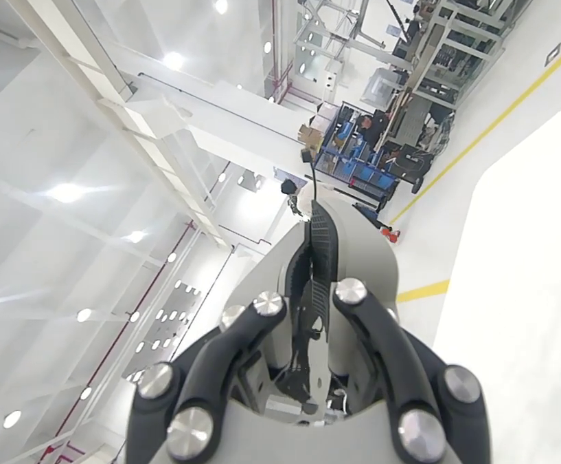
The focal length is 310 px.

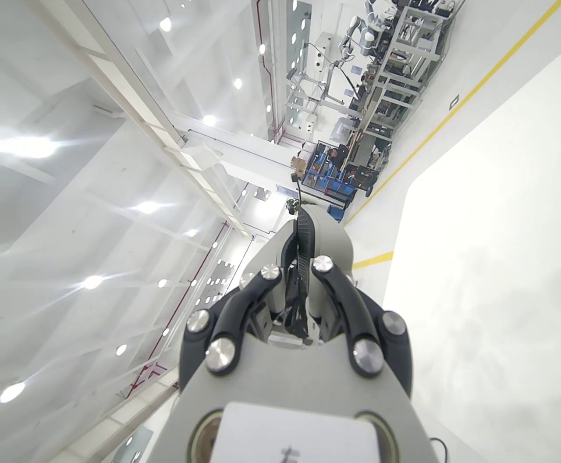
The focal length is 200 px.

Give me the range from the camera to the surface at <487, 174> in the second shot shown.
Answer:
Roughly 0.38 m from the viewpoint.
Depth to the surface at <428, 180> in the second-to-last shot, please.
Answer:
I'd estimate 3.51 m.
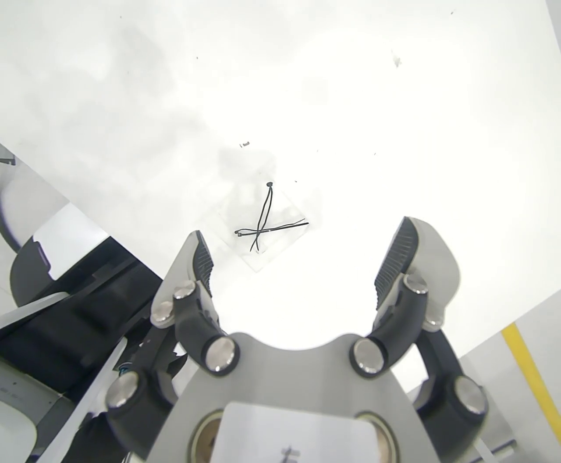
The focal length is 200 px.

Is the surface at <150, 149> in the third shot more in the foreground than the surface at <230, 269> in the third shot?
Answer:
Yes.
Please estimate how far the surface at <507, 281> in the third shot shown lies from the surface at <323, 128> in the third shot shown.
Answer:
I get 0.39 m.
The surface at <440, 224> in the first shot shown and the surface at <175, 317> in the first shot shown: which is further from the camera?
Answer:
The surface at <175, 317> in the first shot shown sits farther back.
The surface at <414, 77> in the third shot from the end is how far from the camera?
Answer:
The depth is 3.55 m.
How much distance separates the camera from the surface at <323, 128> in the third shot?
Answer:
Close to 0.24 m.
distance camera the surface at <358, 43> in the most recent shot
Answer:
Looks like 0.23 m.
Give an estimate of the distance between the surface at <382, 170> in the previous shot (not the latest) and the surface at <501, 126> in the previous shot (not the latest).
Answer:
3.62 m
